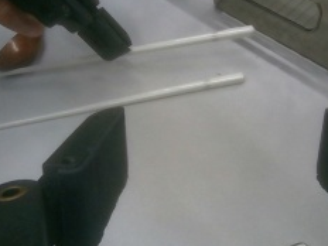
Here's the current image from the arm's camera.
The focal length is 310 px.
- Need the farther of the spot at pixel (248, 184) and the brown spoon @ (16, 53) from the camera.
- the brown spoon @ (16, 53)
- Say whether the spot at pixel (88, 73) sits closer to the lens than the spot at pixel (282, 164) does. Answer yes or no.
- no
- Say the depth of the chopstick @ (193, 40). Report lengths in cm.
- approximately 29.2 centimeters
